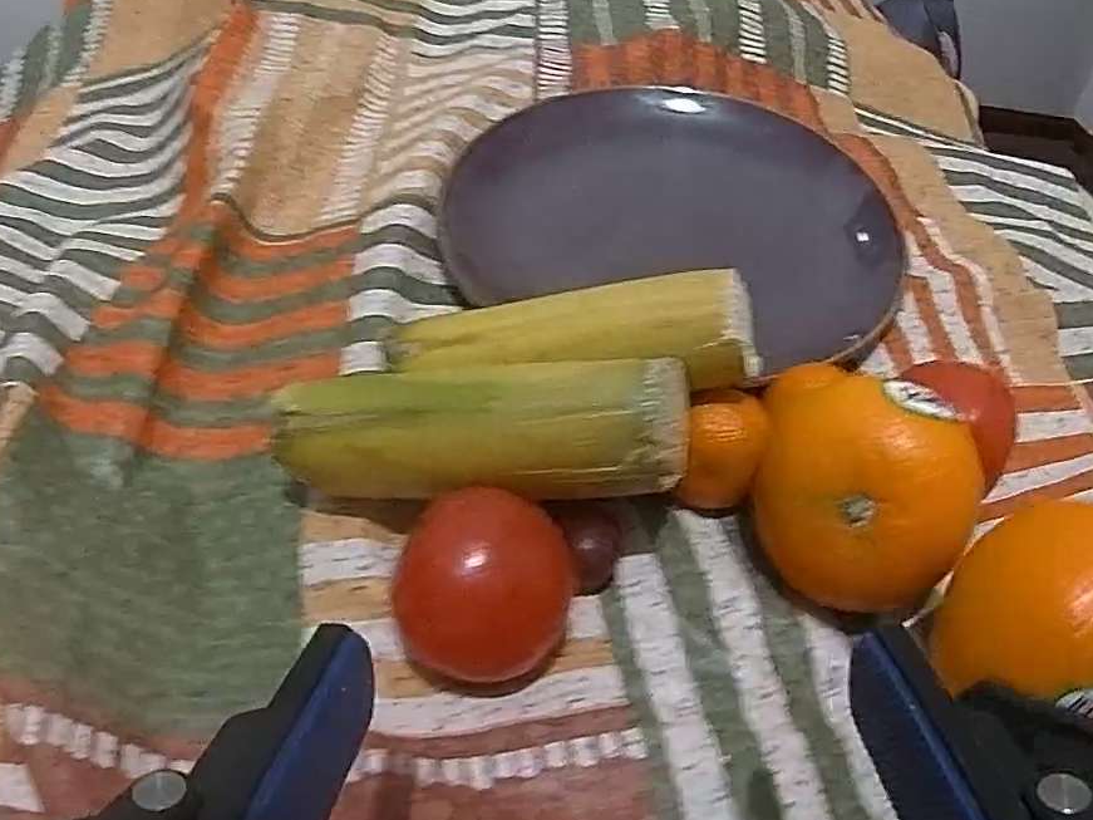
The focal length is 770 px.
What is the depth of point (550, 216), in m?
0.31
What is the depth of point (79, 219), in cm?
29.3
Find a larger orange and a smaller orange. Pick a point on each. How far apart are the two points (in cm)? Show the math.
Larger orange: at (1068, 607), depth: about 13.9 cm
Smaller orange: at (727, 425), depth: about 21.9 cm
Difference across the image: about 7.4 cm
Depth difference = 21.9 - 13.9 = 8.0 cm
Straight-line distance = sqrt(difference across the image^2 + depth difference^2) = sqrt(7.4^2 + 8.0^2) = 10.9 cm
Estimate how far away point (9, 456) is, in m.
0.18
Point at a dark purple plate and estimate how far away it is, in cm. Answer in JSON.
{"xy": [601, 187], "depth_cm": 32.8}
